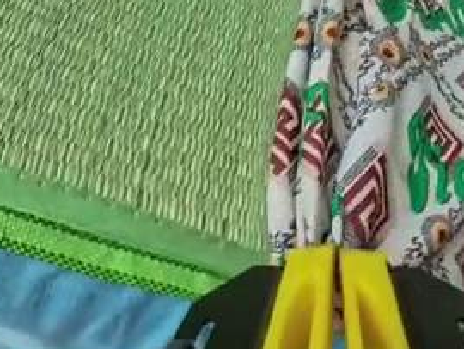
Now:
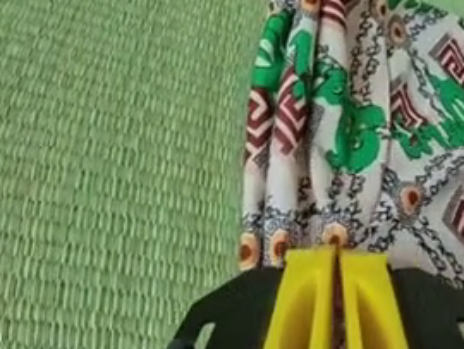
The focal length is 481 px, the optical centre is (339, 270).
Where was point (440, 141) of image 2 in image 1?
[450, 26]
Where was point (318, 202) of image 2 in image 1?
[355, 23]
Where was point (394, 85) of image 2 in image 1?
out of view
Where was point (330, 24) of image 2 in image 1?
out of view
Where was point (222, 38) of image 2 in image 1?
out of view
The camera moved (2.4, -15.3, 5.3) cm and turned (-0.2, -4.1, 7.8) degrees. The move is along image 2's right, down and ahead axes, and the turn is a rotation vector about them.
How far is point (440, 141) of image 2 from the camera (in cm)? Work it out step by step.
In image 1: (450, 26)
Lens distortion: too large to triangulate
Depth ≈ 38.3 cm
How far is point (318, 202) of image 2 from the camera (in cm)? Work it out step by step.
In image 1: (355, 23)
Lens distortion: too large to triangulate
Depth ≈ 29.3 cm
